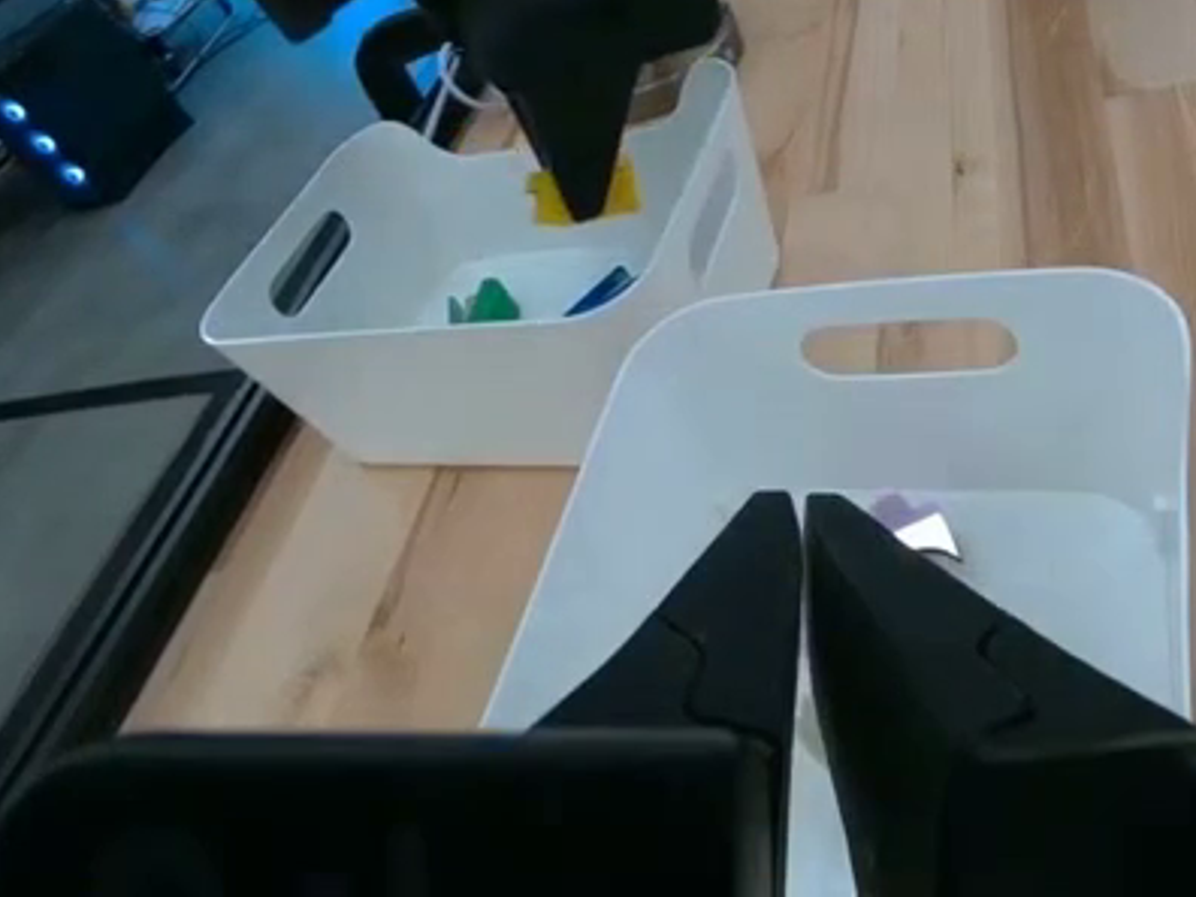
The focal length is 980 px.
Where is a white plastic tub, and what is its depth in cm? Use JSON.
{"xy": [421, 388], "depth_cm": 33.5}
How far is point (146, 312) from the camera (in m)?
2.485
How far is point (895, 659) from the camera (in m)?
0.071
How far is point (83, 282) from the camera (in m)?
2.761
